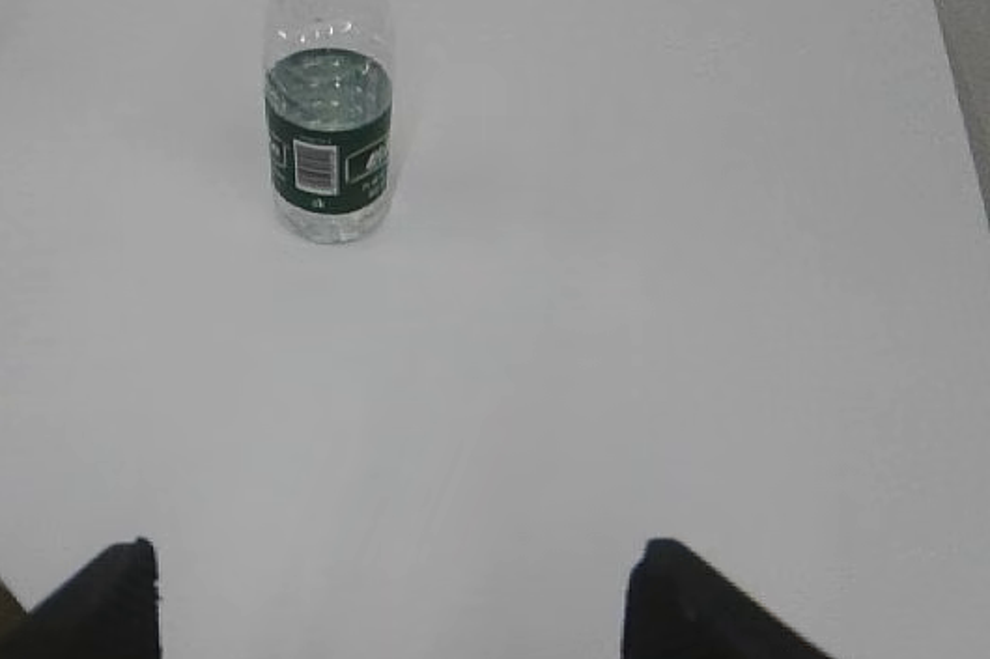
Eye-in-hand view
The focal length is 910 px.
Query: How far vertically does the bottle at pixel (327, 49) sit from the gripper's forward line, in the gripper's own frame?
Result: Estimate: 0.040 m up.
Query: How big is the sideways gap from the hand to the bottle at pixel (327, 49), and which way?
Result: It comes to 0.019 m left.
Query: how far do I still have to push forward to be even with the bottle at pixel (327, 49)
Result: Roughly 0.305 m ahead of the tips.
